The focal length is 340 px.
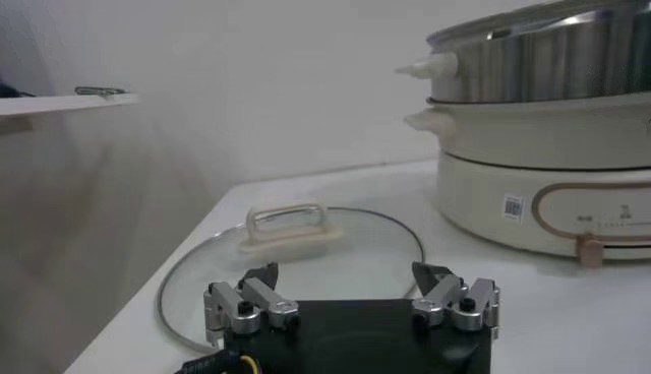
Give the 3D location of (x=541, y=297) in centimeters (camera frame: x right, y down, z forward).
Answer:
(17.3, 8.4, 26.6)

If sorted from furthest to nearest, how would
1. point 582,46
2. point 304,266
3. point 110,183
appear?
point 110,183 → point 304,266 → point 582,46

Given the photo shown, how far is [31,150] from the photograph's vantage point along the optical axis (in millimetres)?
739

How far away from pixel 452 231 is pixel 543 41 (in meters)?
0.214

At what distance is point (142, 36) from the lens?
66.0 centimetres

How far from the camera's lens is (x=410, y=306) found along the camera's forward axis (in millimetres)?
161

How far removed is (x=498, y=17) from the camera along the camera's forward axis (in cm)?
27.6

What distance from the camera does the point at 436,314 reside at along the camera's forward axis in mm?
147

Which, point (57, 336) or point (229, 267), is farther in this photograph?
point (57, 336)

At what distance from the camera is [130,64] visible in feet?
2.222

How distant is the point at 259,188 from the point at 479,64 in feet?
1.596

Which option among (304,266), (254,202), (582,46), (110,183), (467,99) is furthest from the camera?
(110,183)

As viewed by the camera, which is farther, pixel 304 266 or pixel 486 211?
pixel 304 266

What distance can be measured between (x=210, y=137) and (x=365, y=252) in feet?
1.604

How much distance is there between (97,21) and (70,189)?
373mm

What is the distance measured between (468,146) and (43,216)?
0.935m

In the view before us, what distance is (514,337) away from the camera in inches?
9.14

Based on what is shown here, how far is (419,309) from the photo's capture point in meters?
0.150

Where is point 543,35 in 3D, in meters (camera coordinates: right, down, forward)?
(0.166, -0.120, 0.254)

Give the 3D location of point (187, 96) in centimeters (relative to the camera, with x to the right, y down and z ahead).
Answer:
(-28.6, -20.0, 69.3)

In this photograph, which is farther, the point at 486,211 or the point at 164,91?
the point at 164,91

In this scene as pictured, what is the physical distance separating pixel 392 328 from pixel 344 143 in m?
0.592

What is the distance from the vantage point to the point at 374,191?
569 millimetres
